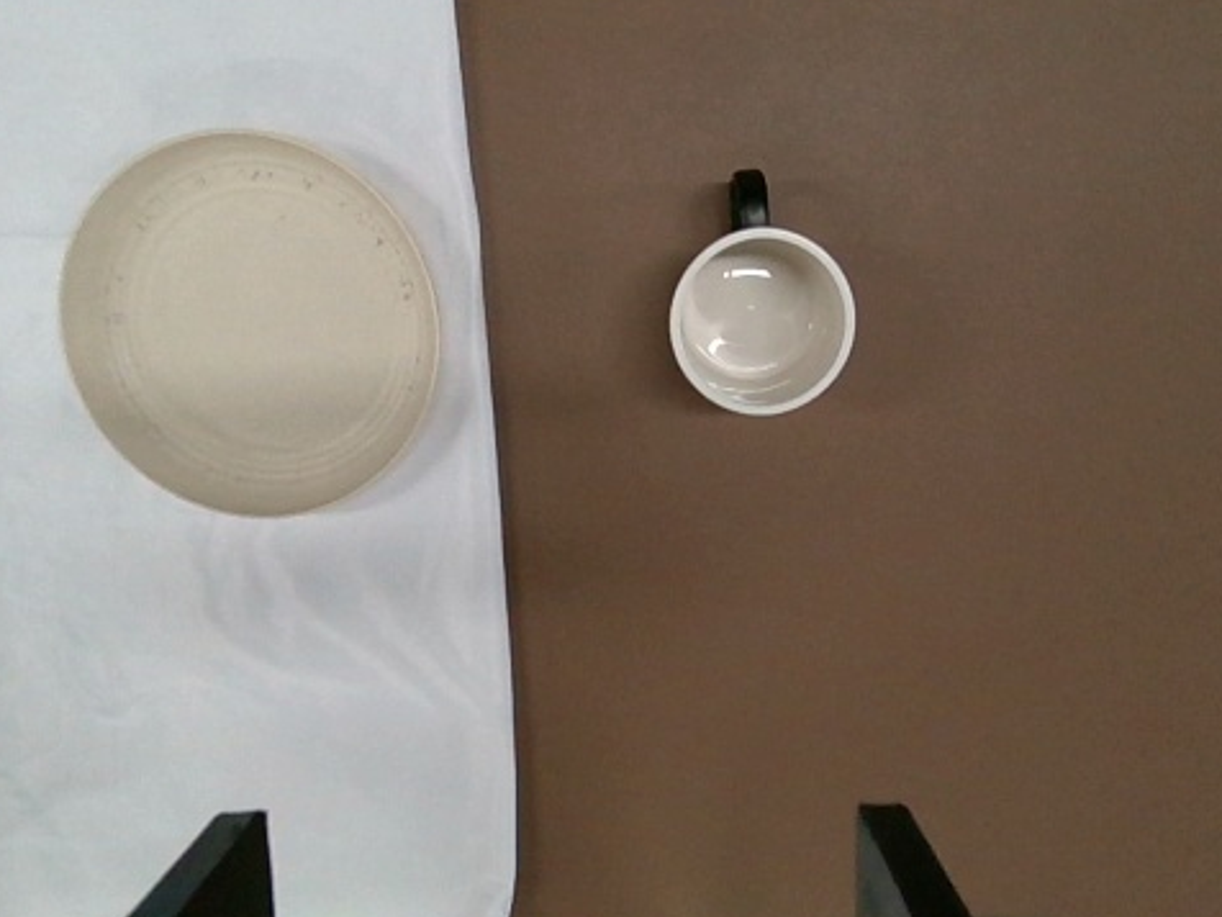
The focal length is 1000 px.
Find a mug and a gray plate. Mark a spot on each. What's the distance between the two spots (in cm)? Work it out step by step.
Mug: at (763, 322), depth ≈ 59.3 cm
Gray plate: at (250, 322), depth ≈ 59.9 cm
Gap in the image plane ≈ 30.9 cm
Depth gap = 59.9 - 59.3 = 0.6 cm
Straight-line distance = √(gap in the image plane² + depth gap²) = √(30.9² + 0.6²) = 30.9 cm
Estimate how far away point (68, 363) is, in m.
0.588
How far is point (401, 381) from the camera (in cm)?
60.1
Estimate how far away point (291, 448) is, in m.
0.612
